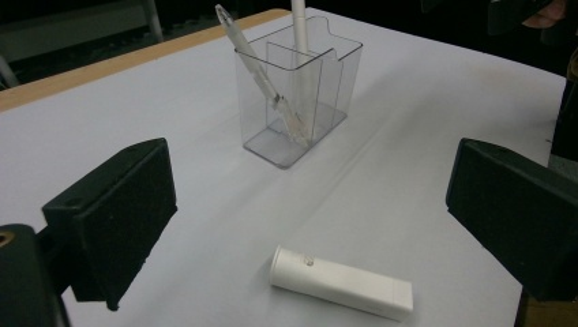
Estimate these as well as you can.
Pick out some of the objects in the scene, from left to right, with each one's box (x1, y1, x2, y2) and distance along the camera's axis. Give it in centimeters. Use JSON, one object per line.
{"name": "white pen", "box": [215, 4, 309, 147], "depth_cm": 25.6}
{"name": "clear plastic pen holder", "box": [236, 16, 363, 169], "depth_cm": 25.8}
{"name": "white cylindrical stick", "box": [292, 0, 316, 140], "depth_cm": 25.2}

